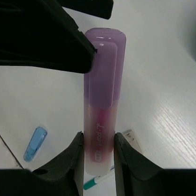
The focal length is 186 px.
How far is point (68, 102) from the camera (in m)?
0.402
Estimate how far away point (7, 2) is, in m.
0.068
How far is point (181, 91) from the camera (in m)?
0.348
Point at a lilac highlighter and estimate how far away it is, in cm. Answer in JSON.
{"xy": [100, 88], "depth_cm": 11.0}
